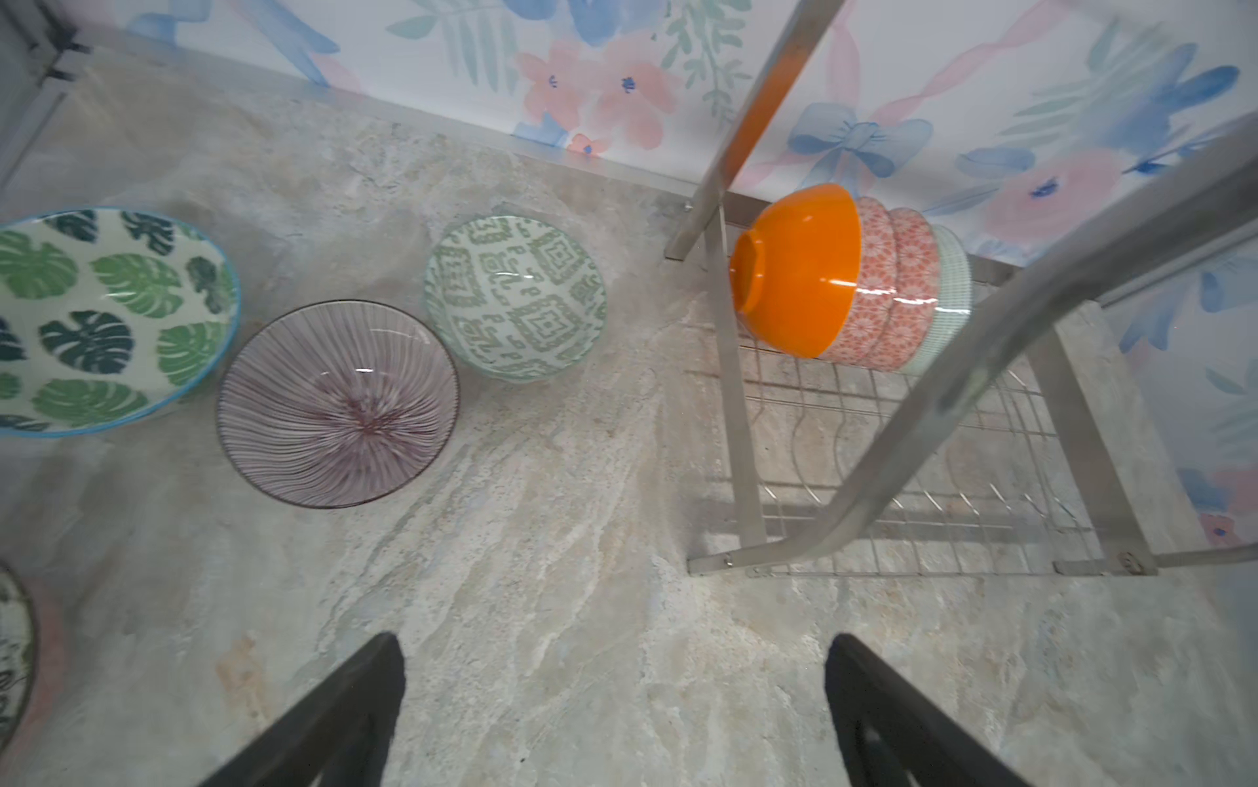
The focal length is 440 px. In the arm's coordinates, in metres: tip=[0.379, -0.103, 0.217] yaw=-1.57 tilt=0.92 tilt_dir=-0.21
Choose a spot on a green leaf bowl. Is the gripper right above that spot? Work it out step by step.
Green leaf bowl: pixel (102, 320)
Where the gripper would land: (525, 633)
Gap right in the image ≈ -0.257 m
Gap up in the image ≈ 0.157 m
Image right, in the arm's axes = (cos(yaw), sin(yaw)) = (cos(-1.57), sin(-1.57)) = (0.001, -1.000)
Image up, in the arm's axes = (-sin(yaw), cos(yaw)) = (1.000, 0.001)
Move = gap right × image right + gap up × image up = -0.257 × (0.001, -1.000) + 0.157 × (1.000, 0.001) = (0.157, 0.257) m
Goal = tip + move = (0.379, -0.103) + (0.157, 0.257) = (0.536, 0.154) m
Distance to move = √(0.157² + 0.257²) = 0.301 m
Lined up (within 0.02 m)? 0.301 ≥ 0.02, so no
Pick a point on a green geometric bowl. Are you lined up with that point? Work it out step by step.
Green geometric bowl: pixel (513, 296)
Where the gripper would land: (525, 633)
Gap right in the image ≈ -0.029 m
Gap up in the image ≈ 0.220 m
Image right, in the arm's axes = (cos(yaw), sin(yaw)) = (cos(-1.57), sin(-1.57)) = (0.001, -1.000)
Image up, in the arm's axes = (-sin(yaw), cos(yaw)) = (1.000, 0.001)
Move = gap right × image right + gap up × image up = -0.029 × (0.001, -1.000) + 0.220 × (1.000, 0.001) = (0.220, 0.029) m
Goal = tip + move = (0.379, -0.103) + (0.220, 0.029) = (0.599, -0.074) m
Distance to move = √(0.220² + 0.029²) = 0.222 m
Lined up (within 0.02 m)? 0.222 ≥ 0.02, so no
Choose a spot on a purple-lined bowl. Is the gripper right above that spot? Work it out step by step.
Purple-lined bowl: pixel (336, 405)
Where the gripper would land: (525, 633)
Gap right in the image ≈ -0.129 m
Gap up in the image ≈ 0.122 m
Image right, in the arm's axes = (cos(yaw), sin(yaw)) = (cos(-1.57), sin(-1.57)) = (0.001, -1.000)
Image up, in the arm's axes = (-sin(yaw), cos(yaw)) = (1.000, 0.001)
Move = gap right × image right + gap up × image up = -0.129 × (0.001, -1.000) + 0.122 × (1.000, 0.001) = (0.122, 0.129) m
Goal = tip + move = (0.379, -0.103) + (0.122, 0.129) = (0.501, 0.026) m
Distance to move = √(0.122² + 0.129²) = 0.178 m
Lined up (within 0.02 m)? 0.178 ≥ 0.02, so no
